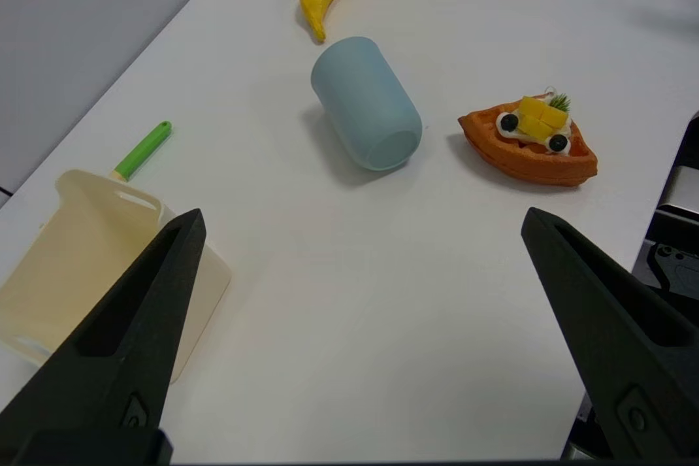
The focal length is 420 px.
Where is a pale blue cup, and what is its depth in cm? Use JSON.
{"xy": [370, 110], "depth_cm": 34.2}
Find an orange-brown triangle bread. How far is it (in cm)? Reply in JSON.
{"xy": [524, 161], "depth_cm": 33.5}
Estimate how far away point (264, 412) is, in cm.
32.3
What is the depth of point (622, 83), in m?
0.38
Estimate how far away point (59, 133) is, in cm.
49.3
